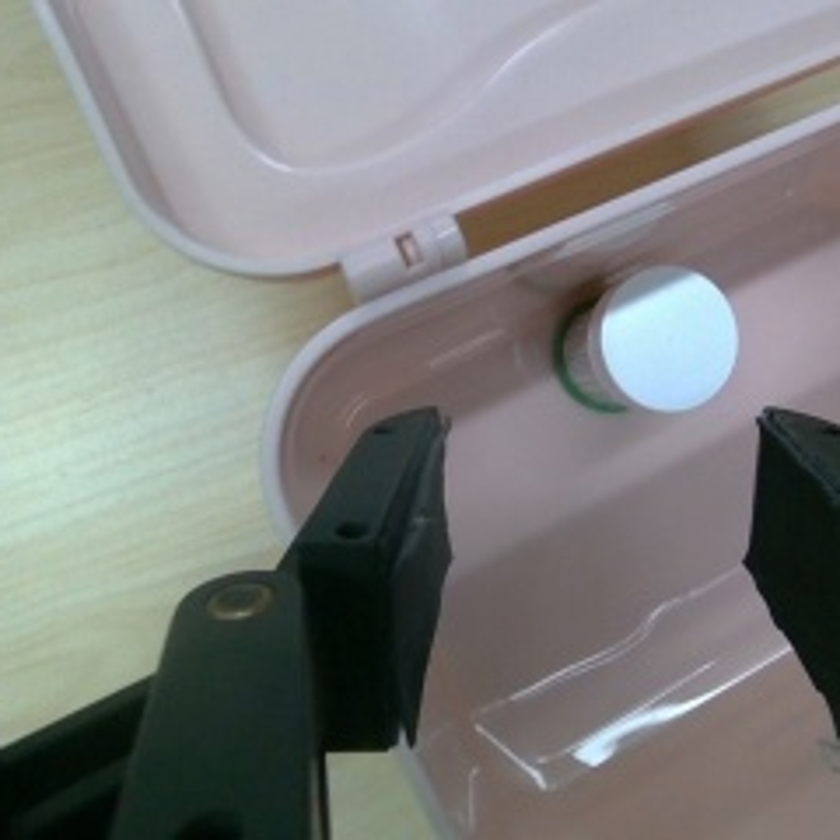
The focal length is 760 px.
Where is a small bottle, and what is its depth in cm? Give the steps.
Pixel: (652, 341)
Edges: (647, 267), (647, 411)
Apparent size = 411 − 267 = 144 px
Real size ≈ 3.9 cm
Depth = focal length × real size / apparent size = 760 × 3.9 / 144 = 20.6 cm
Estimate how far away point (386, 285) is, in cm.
11.9
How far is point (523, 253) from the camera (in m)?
0.13
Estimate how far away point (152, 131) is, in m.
0.14
